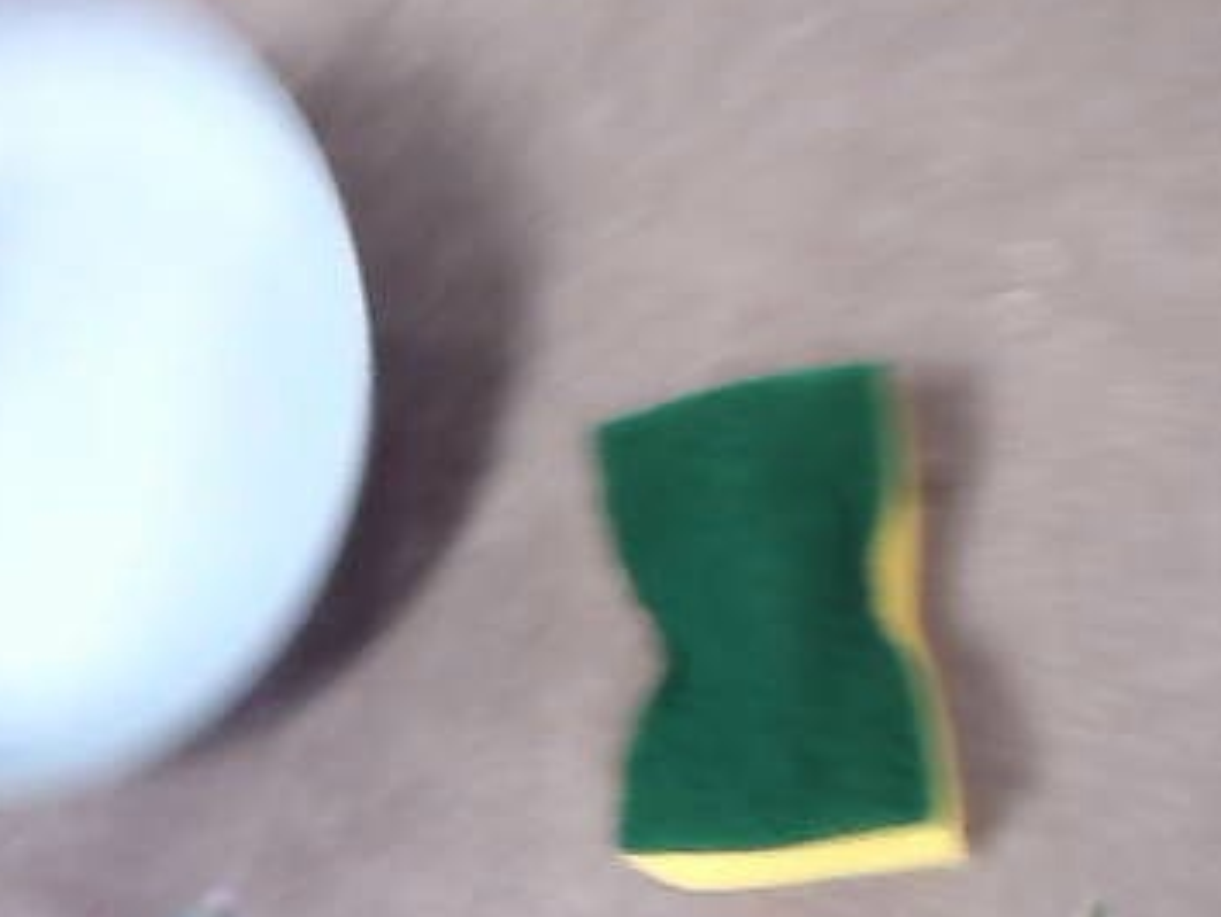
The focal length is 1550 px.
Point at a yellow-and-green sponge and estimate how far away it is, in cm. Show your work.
Pixel: (777, 629)
Edges: (738, 384), (798, 884)
Span in the image = √((798 − 738)² + (884 − 384)²) = 504 px
Physical span ≈ 10.5 cm
Depth = focal length × physical span / span in the image = 1550 × 10.5 / 504 = 32.3 cm
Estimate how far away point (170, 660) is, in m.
0.398
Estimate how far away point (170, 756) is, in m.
0.402
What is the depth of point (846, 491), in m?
0.318
